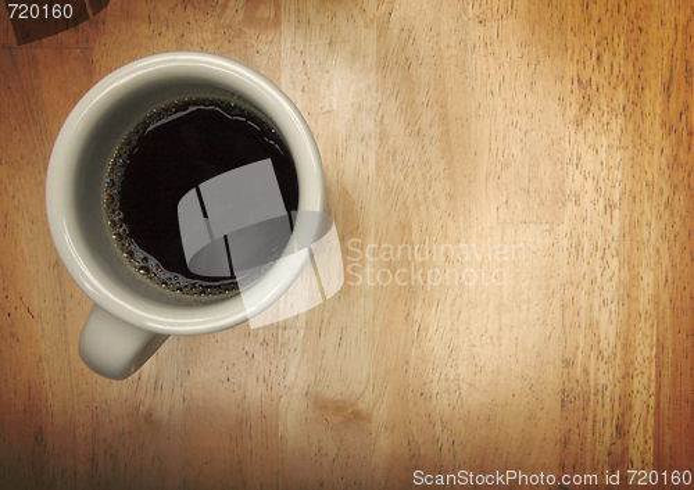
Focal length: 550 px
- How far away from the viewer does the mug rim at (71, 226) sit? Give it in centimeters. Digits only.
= 17.0
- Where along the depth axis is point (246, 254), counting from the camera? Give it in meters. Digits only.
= 0.210
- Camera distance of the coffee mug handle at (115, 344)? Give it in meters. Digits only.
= 0.176
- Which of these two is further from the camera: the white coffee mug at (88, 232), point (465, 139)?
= point (465, 139)
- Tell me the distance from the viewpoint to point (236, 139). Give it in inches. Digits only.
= 8.2
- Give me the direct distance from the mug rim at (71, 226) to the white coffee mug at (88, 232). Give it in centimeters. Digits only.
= 0.8
